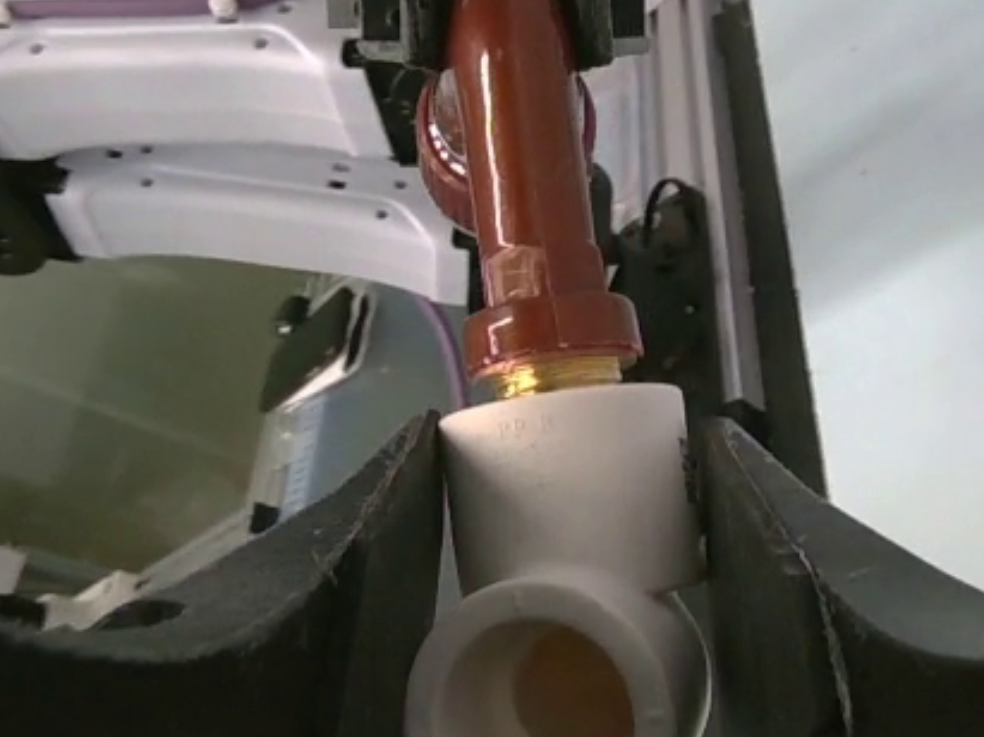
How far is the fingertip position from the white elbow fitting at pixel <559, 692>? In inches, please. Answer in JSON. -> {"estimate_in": 1.8}
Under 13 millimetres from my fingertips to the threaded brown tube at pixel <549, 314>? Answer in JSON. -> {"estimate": false}
